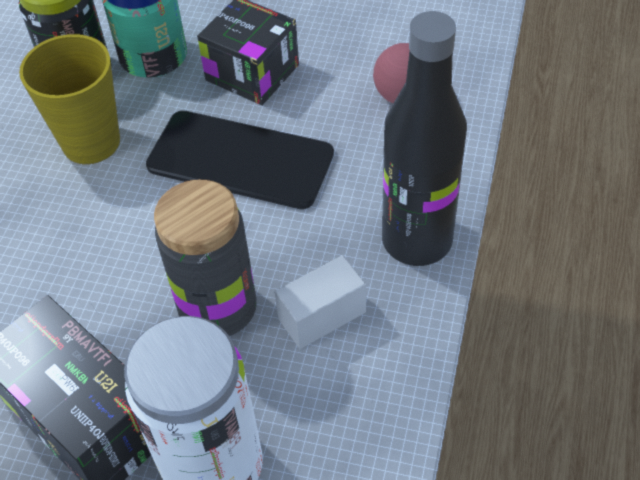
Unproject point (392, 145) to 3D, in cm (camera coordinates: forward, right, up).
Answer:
(69.1, 5.2, 6.8)

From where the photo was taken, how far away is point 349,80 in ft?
3.02

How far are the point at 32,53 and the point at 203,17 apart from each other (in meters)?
0.22

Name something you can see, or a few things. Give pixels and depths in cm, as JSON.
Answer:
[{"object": "box", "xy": [249, 50], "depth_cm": 86.6}, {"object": "block", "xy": [321, 301], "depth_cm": 72.5}]

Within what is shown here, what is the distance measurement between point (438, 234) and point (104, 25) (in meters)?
0.44

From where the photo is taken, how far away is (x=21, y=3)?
0.85 m

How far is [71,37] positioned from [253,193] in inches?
8.16

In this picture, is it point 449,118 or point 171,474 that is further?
point 449,118

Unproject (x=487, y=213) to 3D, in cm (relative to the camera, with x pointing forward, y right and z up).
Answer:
(178.0, 31.1, 4.9)

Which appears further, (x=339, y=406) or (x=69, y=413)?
(x=339, y=406)

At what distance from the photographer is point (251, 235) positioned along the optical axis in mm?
817

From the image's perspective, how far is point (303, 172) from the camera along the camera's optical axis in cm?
84.5

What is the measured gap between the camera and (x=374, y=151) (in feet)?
2.85

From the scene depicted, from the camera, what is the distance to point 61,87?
0.86 m

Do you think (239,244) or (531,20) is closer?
(239,244)

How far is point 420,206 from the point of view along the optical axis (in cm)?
72.8

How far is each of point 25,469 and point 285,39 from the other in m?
0.44

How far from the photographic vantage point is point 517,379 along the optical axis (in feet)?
5.17
